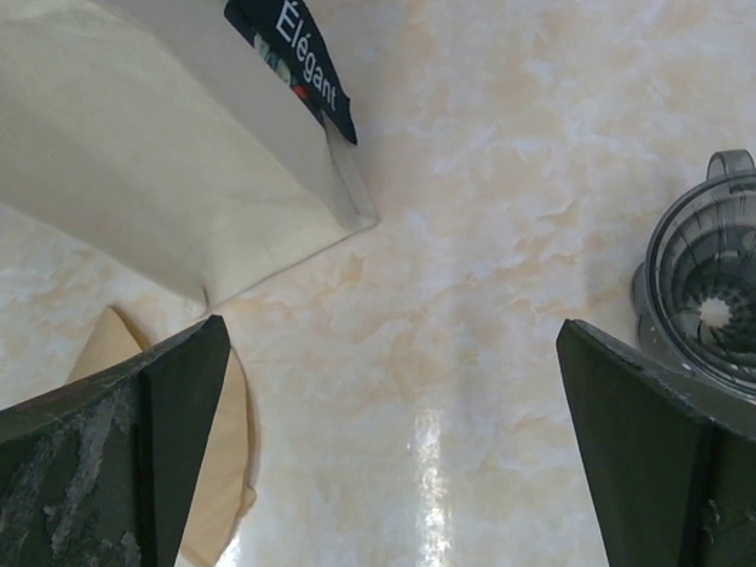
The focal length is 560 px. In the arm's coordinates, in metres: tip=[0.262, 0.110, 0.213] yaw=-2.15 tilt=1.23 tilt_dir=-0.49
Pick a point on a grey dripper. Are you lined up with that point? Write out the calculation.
Grey dripper: pixel (749, 287)
Going straight down, the gripper lands at: (475, 401)
Error right in the picture ~ 0.153 m
Error up in the picture ~ 0.056 m
Picture right, in the arm's axes = (cos(yaw), sin(yaw)) = (cos(-2.15), sin(-2.15)) = (-0.547, -0.837)
Picture up, in the arm's axes = (-sin(yaw), cos(yaw)) = (0.837, -0.547)
Move = error right * picture right + error up * picture up = 0.153 * (-0.547, -0.837) + 0.056 * (0.837, -0.547) = (-0.037, -0.159) m
New position = tip + move = (0.262, 0.110) + (-0.037, -0.159) = (0.225, -0.049) m
Length of the move = sqrt((-0.037)**2 + (-0.159)**2) = 0.163 m
Lined up (within 0.02 m)? 0.163 >= 0.02, so no
